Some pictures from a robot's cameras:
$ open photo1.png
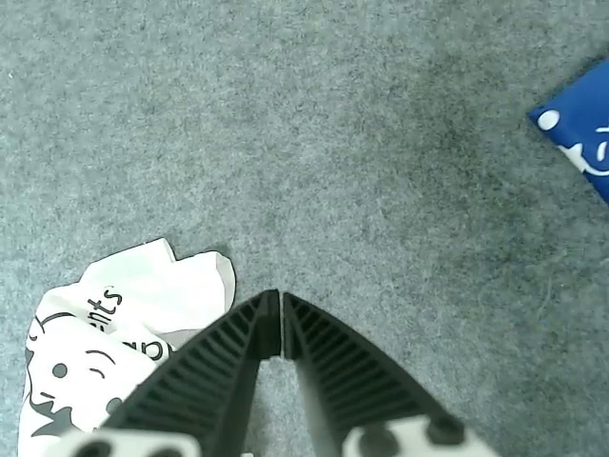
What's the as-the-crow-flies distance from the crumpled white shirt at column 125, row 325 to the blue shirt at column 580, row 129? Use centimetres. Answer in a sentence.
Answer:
I get 30.0 centimeters.
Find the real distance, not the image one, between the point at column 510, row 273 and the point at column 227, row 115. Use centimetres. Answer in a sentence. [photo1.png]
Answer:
I'd say 21.8 centimeters.
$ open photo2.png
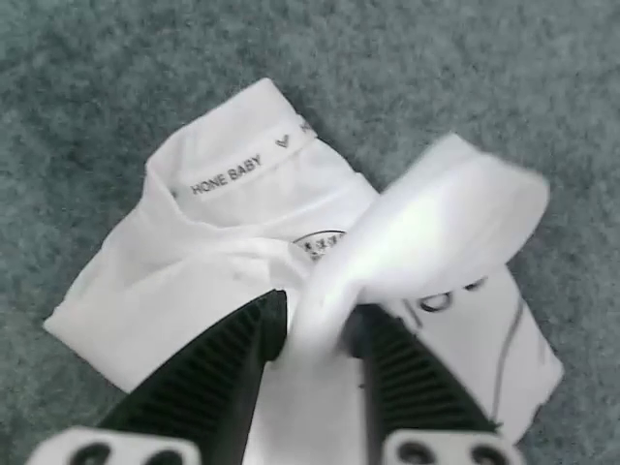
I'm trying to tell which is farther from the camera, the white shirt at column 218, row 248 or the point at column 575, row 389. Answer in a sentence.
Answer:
The more distant is the point at column 575, row 389.
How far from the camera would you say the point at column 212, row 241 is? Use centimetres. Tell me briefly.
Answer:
Estimated at 15.0 centimeters.
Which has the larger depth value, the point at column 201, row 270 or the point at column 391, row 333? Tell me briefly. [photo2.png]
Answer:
Looks like the point at column 201, row 270.
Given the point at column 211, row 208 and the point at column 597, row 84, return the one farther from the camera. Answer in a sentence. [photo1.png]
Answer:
The point at column 211, row 208 is the farther one.
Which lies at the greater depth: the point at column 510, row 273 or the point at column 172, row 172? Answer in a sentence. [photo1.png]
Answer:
The point at column 172, row 172 lies farther out.
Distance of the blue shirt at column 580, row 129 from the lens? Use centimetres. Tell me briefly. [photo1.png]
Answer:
Roughly 25.2 centimeters from the viewpoint.
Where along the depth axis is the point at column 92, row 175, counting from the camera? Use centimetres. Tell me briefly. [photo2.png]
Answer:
17.4 centimeters or so.
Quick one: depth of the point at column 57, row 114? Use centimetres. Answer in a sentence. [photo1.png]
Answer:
That's 33.8 centimeters.
